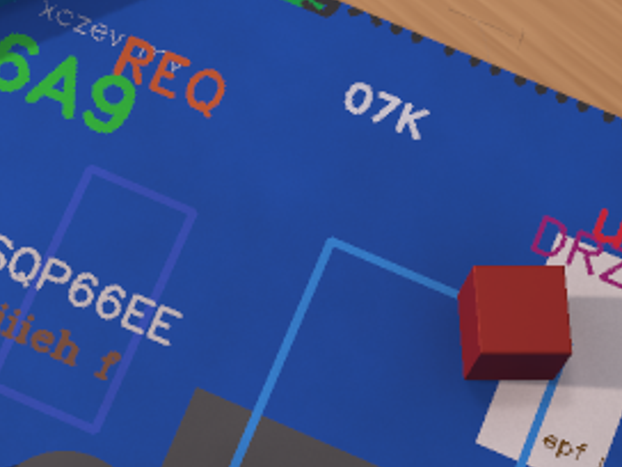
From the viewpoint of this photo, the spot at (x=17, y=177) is 67.5 centimeters away.
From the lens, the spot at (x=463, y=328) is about 67.3 centimeters away.
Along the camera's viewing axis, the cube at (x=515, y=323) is 65.6 centimeters out.
